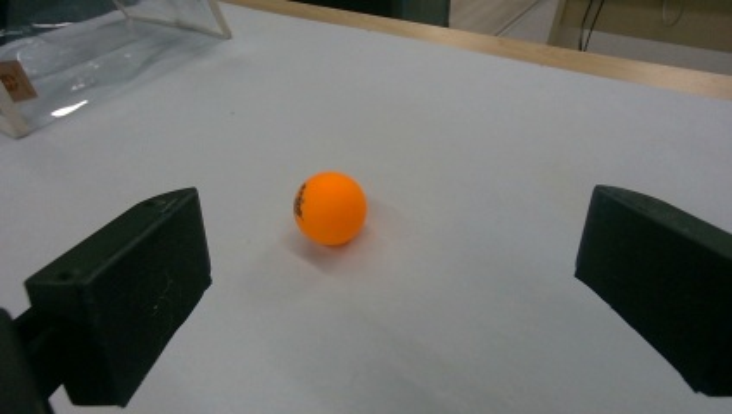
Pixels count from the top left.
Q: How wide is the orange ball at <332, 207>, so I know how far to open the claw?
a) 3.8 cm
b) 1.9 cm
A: a)
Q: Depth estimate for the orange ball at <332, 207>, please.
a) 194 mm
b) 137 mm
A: a)
